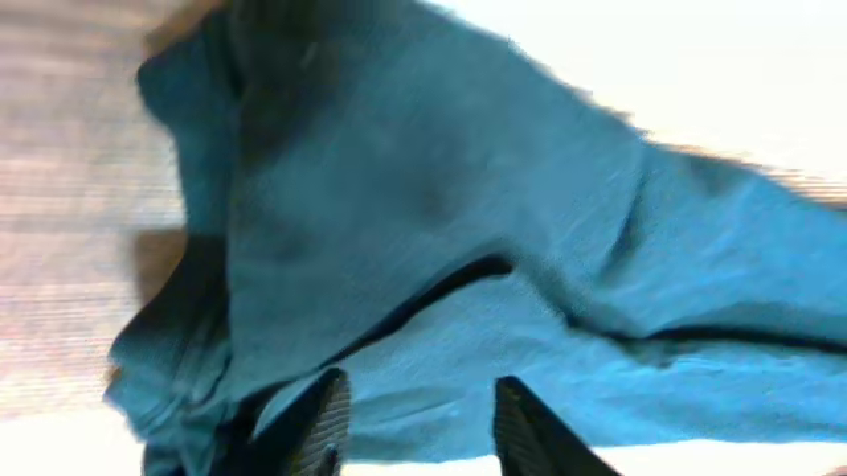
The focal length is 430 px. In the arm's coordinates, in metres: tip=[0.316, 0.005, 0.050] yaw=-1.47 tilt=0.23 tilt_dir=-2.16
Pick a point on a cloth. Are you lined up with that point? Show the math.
Cloth: at (454, 238)
Going straight down, the gripper lands at: (398, 280)
Error right in the picture ≈ 0.017 m
Error up in the picture ≈ 0.011 m
Picture right, in the arm's axes = (cos(yaw), sin(yaw)) = (cos(-1.47), sin(-1.47)) = (0.101, -0.995)
Picture up, in the arm's axes = (-sin(yaw), cos(yaw)) = (0.995, 0.101)
Move = error right × picture right + error up × picture up = 0.017 × (0.101, -0.995) + 0.011 × (0.995, 0.101) = (0.013, -0.016) m
Goal = tip + move = (0.316, 0.005) + (0.013, -0.016) = (0.329, -0.011) m
Length of the move = √(0.013² + (-0.016)²) = 0.021 m
Lined up (within 0.02 m)? 0.021 ≥ 0.02, so no
